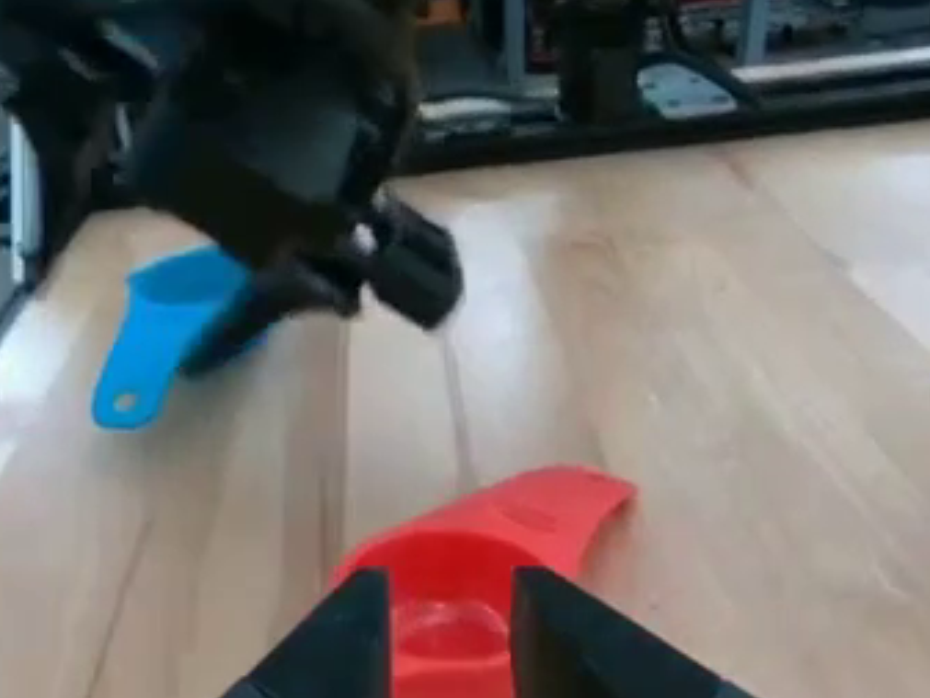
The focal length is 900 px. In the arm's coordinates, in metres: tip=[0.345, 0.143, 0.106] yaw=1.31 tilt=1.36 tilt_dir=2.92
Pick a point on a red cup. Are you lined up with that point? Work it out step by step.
Red cup: pixel (525, 525)
Where the gripper would land, going straight down: below the picture
Offset right in the picture ≈ 0.021 m
Offset up in the picture ≈ 0.119 m
Picture right, in the arm's axes = (cos(yaw), sin(yaw)) = (cos(1.31), sin(1.31)) = (0.258, 0.966)
Picture up, in the arm's axes = (-sin(yaw), cos(yaw)) = (-0.966, 0.258)
Move = offset right · picture right + offset up · picture up = 0.021 · (0.258, 0.966) + 0.119 · (-0.966, 0.258) = (-0.110, 0.051) m
Goal = tip + move = (0.345, 0.143) + (-0.110, 0.051) = (0.235, 0.194) m
Distance to move = √((-0.110)² + 0.051²) = 0.121 m
Lined up (within 0.02 m)? 0.121 ≥ 0.02, so no
